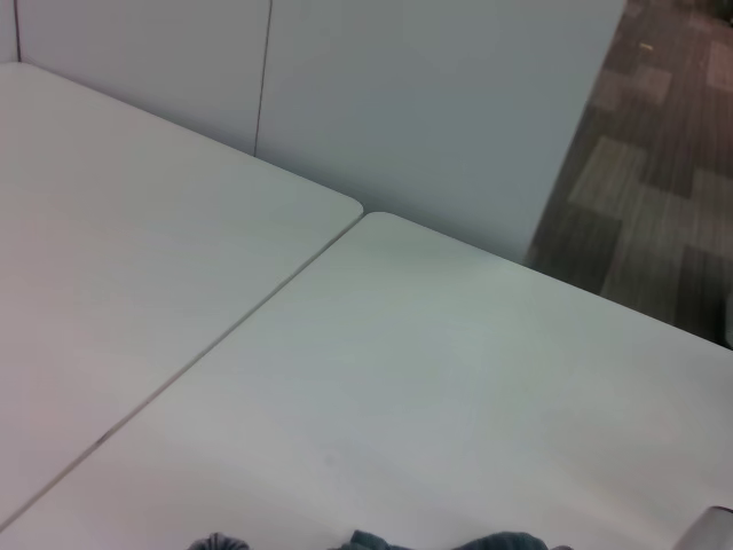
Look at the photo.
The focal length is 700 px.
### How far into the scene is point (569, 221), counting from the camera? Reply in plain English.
Relative to the camera, point (569, 221) sits at a depth of 253.7 cm.

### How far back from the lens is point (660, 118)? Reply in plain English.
In this image, the depth of point (660, 118) is roughly 366.4 cm.

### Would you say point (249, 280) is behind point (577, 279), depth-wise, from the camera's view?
No.

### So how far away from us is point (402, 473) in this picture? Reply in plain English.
The distance from the camera to point (402, 473) comes out to 53.5 cm.

